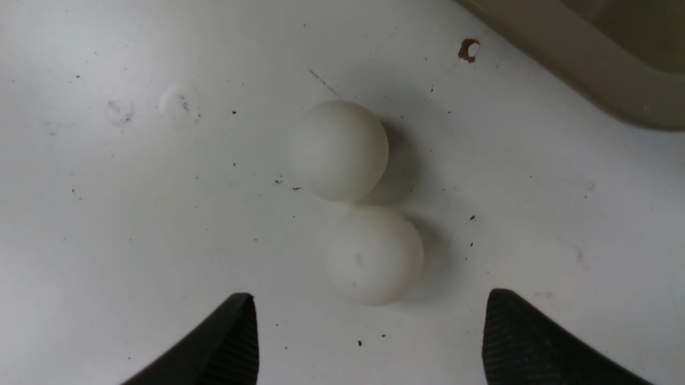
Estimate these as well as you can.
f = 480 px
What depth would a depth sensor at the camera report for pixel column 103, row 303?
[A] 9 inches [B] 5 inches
A
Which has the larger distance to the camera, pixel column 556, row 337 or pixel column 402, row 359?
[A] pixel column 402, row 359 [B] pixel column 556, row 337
A
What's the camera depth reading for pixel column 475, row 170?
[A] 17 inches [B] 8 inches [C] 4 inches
B
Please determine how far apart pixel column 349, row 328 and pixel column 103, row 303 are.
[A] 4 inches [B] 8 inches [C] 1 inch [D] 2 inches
A
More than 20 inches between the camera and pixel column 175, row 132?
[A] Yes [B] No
B
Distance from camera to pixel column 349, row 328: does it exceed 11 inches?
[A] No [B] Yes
A
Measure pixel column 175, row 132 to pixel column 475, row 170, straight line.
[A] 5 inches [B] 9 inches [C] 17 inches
A
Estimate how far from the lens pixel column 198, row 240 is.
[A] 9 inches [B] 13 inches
A
